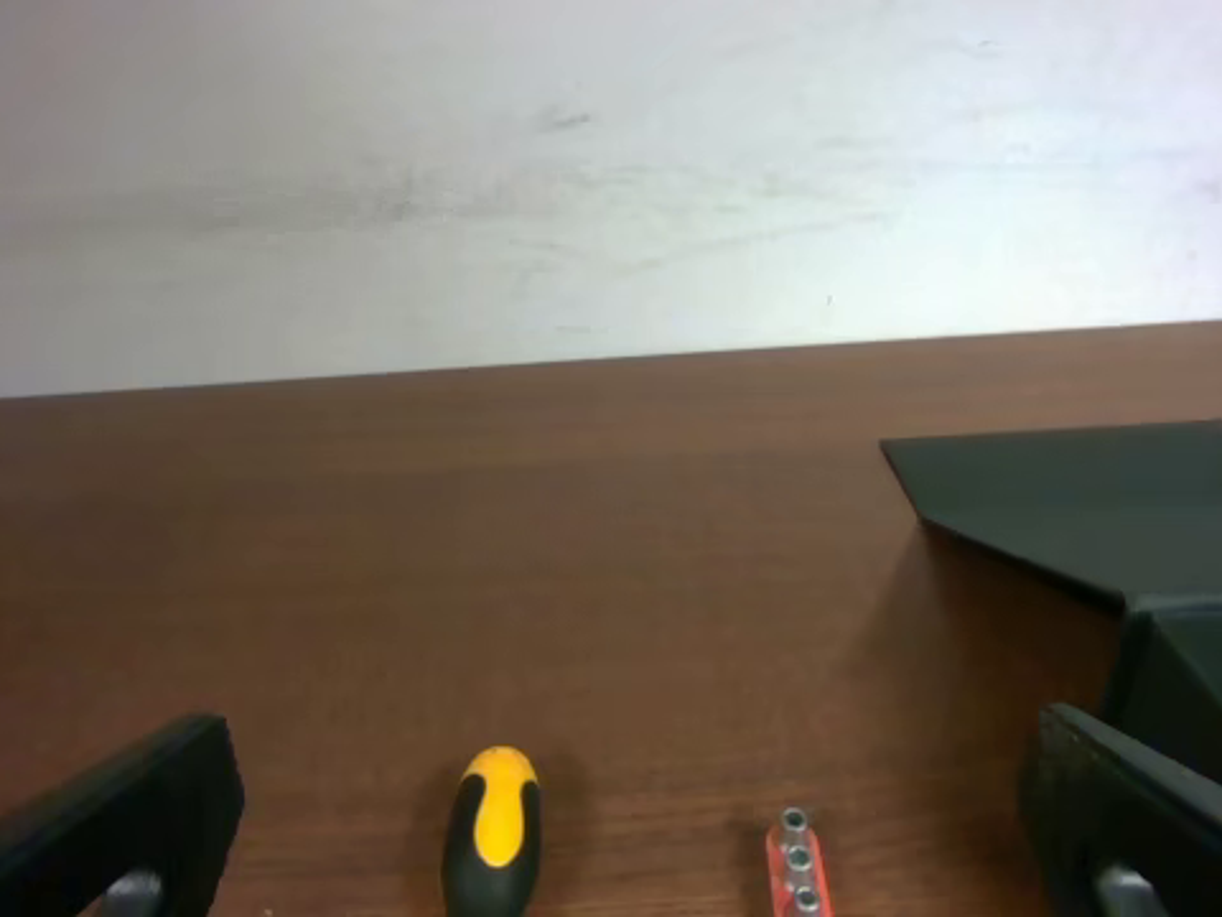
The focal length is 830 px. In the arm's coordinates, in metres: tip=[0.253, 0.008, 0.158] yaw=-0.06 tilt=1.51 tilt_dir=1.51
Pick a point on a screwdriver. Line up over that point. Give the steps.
Screwdriver: at (492, 839)
Going straight down, the gripper lands: below the image
Offset right in the image ≈ -0.049 m
Offset up in the image ≈ 0.091 m
Image right, in the arm's axes = (cos(yaw), sin(yaw)) = (cos(-0.06), sin(-0.06)) = (0.998, -0.060)
Image up, in the arm's axes = (-sin(yaw), cos(yaw)) = (0.060, 0.998)
Move = offset right * image right + offset up * image up = -0.049 * (0.998, -0.060) + 0.091 * (0.060, 0.998) = (-0.043, 0.094) m
Target = tip + move = (0.253, 0.008) + (-0.043, 0.094) = (0.210, 0.102) m
Distance to move = sqrt((-0.043)^2 + 0.094^2) = 0.103 m
Already lined up (within 0.02 m)? 0.103 >= 0.02, so no
